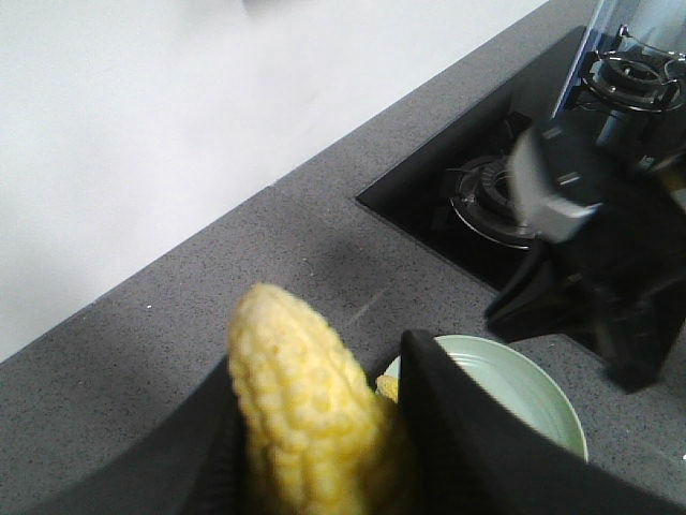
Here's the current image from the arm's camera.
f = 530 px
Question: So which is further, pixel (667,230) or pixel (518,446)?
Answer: My answer is pixel (667,230).

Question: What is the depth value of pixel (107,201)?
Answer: 0.545 m or so.

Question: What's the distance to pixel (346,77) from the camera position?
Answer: Approximately 0.759 m.

